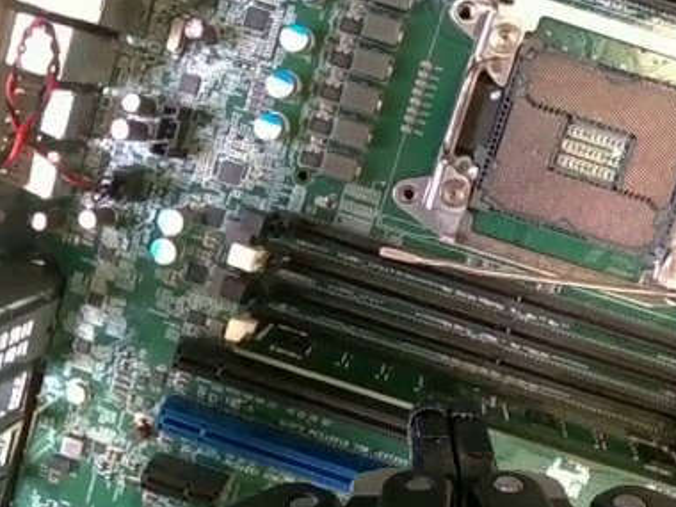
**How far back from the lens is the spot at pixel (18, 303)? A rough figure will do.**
0.21 m

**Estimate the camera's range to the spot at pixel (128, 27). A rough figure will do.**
0.20 m

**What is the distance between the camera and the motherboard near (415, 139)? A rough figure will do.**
0.21 m

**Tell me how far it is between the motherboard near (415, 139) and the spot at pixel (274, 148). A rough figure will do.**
0.04 m

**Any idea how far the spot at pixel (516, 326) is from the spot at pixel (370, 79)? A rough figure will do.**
0.08 m

